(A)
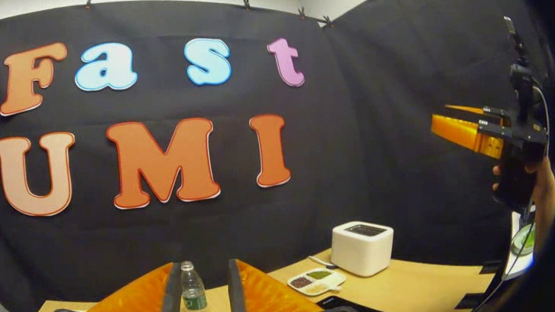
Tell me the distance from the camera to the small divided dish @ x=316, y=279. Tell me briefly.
Depth: 0.667 m.

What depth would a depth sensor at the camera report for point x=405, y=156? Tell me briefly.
1.036 m, roughly.

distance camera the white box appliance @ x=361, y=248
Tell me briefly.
0.634 m, roughly.

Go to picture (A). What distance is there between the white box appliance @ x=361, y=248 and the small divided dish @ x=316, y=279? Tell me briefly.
About 0.173 m, straight-line.

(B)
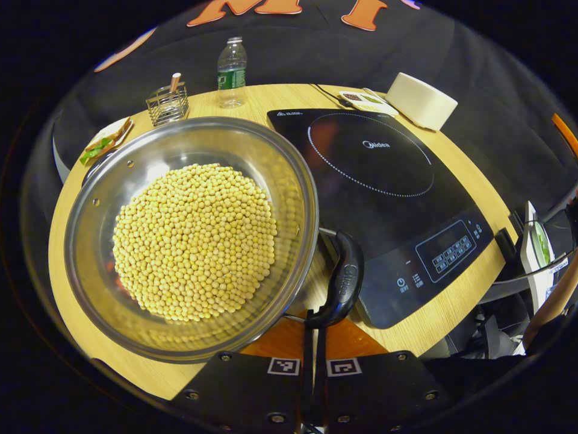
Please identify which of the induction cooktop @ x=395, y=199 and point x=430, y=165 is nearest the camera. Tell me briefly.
The induction cooktop @ x=395, y=199 is closer to the camera.

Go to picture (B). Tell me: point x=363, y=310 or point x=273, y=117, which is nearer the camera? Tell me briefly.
point x=363, y=310

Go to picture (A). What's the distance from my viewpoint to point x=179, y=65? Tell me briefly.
0.695 m or so.

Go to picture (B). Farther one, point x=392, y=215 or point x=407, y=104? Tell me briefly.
Point x=407, y=104 is further away.

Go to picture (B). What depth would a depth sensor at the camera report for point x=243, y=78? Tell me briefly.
About 0.307 m.

